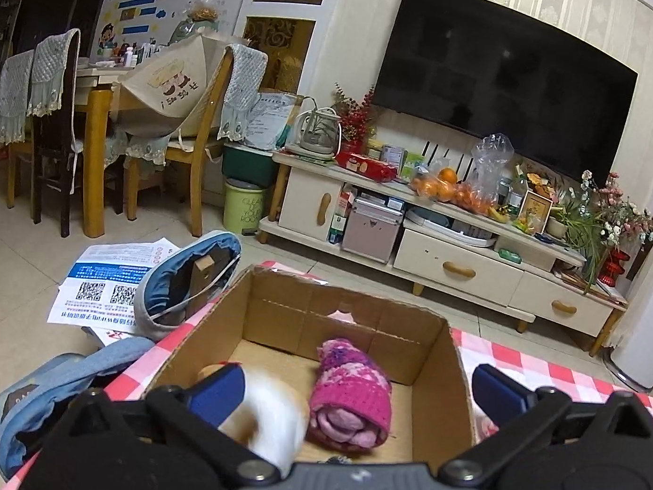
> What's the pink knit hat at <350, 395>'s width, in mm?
65 mm.
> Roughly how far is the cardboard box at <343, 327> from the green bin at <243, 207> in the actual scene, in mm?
1296 mm.
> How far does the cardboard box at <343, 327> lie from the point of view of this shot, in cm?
33.7 cm.
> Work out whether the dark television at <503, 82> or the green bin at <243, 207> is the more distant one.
The green bin.
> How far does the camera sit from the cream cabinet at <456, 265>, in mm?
1310 mm.
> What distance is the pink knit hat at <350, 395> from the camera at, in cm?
26.0 cm.
